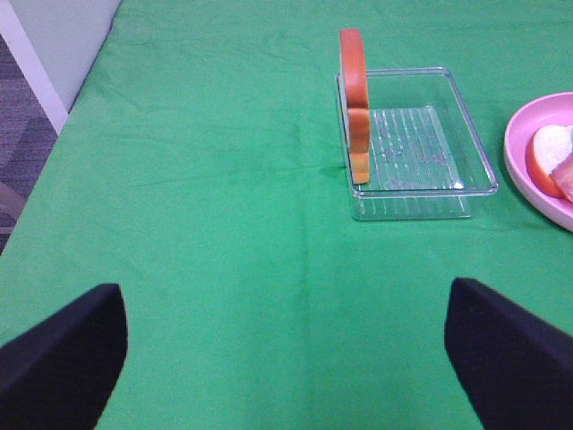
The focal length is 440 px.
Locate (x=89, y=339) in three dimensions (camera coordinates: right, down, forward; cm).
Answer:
(-4.4, 3.2, 10.1)

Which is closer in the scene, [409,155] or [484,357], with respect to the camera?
[484,357]

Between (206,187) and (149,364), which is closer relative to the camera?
(149,364)

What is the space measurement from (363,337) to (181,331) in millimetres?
154

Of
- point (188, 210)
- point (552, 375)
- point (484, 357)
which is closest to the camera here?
point (552, 375)

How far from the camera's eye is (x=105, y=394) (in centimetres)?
10.9

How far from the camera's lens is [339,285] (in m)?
0.40

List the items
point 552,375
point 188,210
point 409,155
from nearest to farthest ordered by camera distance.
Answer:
point 552,375 < point 188,210 < point 409,155

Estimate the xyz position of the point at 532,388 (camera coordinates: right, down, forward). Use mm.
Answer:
(46, 36, 83)

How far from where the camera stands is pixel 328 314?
1.252 feet

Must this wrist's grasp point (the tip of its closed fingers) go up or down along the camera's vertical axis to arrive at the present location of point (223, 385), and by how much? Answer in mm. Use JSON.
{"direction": "down", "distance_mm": 117}

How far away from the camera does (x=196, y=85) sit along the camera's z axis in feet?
1.97

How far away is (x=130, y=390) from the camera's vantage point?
1.145 ft

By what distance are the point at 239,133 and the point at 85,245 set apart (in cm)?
21.1

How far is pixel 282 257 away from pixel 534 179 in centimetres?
27.4

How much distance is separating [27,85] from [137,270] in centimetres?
158.4

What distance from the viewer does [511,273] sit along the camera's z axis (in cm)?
40.0

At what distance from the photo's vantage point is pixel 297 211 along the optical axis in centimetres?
45.4

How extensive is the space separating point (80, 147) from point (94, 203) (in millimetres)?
96

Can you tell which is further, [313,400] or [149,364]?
[149,364]

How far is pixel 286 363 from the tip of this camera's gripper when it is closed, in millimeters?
258

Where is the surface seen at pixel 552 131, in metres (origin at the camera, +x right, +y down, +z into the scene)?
(0.292, -0.070, 0.487)

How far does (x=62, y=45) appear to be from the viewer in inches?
22.69

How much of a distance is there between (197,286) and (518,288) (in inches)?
11.22

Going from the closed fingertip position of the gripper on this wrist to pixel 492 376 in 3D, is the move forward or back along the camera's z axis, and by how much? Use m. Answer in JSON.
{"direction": "back", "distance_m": 0.023}

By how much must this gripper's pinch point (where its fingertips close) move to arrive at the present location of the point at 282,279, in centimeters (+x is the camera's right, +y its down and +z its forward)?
(-0.2, 4.6, 28.4)

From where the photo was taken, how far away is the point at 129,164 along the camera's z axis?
1.665 feet
